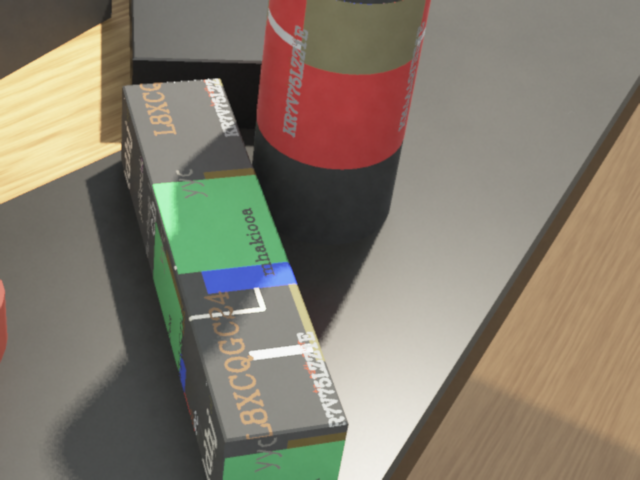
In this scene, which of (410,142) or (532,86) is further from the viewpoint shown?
(532,86)

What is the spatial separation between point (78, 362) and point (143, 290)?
44 mm

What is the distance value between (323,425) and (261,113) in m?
0.151

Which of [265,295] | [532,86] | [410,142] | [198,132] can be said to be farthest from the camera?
[532,86]

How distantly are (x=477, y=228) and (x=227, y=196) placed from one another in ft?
0.391

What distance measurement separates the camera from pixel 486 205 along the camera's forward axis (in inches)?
22.96

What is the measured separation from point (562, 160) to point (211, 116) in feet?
0.551

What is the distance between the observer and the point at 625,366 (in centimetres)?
172.6

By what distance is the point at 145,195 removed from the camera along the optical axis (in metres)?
0.524

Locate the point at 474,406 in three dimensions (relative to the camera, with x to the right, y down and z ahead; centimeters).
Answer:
(18.7, 20.1, 164.7)

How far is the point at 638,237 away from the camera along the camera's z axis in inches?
75.43

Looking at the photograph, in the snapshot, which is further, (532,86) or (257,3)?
(532,86)

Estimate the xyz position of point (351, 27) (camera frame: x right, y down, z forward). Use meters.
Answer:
(0.011, -0.075, 0.483)

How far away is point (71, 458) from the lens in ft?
1.509

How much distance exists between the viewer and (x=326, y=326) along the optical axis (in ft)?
1.704

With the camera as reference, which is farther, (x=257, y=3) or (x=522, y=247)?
(x=257, y=3)

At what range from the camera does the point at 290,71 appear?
50.5 cm

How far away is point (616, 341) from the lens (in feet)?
5.765

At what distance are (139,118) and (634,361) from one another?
1.303 meters

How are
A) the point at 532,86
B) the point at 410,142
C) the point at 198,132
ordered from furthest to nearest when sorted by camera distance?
the point at 532,86 → the point at 410,142 → the point at 198,132

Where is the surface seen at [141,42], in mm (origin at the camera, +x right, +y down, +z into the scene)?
(-76, -84, 579)

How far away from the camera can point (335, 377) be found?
50.1cm

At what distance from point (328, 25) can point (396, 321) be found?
0.118 m
